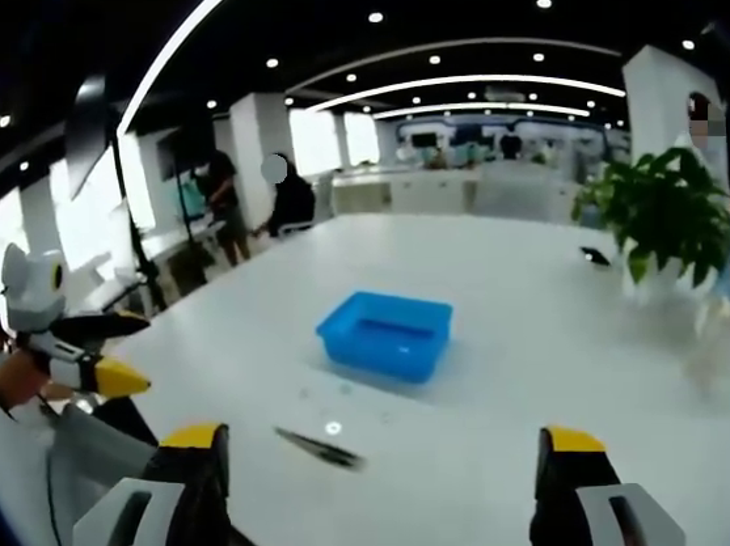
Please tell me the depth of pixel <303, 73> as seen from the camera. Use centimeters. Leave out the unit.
324.0
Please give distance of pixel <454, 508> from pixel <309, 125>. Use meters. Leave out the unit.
5.529
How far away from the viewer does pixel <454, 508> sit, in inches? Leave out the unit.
6.8
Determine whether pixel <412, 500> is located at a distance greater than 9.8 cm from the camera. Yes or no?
yes
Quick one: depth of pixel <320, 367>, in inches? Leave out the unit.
15.4
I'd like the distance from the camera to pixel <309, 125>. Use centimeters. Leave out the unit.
466.2
